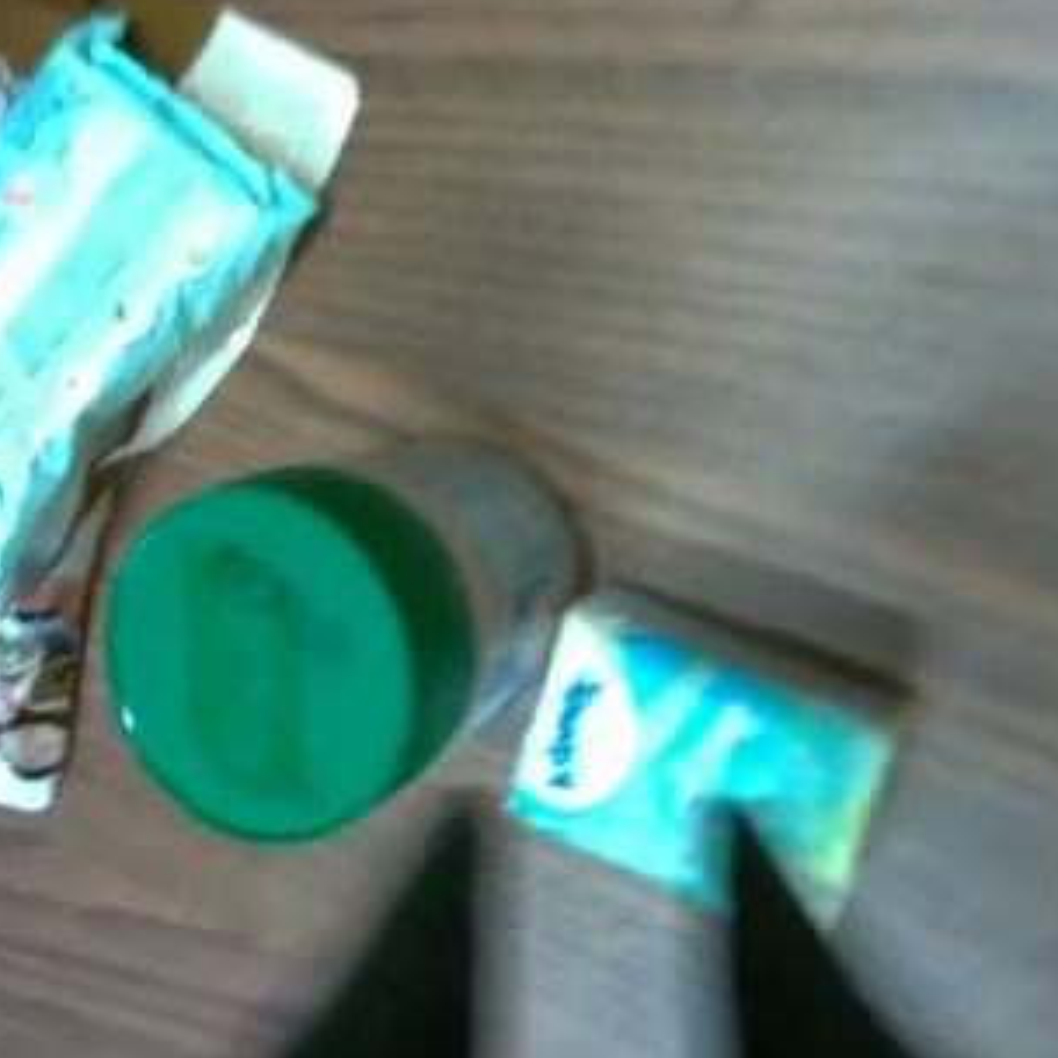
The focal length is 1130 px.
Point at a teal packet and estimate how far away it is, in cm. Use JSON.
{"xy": [697, 718], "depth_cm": 23.3}
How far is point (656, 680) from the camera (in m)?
0.236
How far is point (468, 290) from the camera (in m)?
0.270
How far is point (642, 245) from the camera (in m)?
0.256
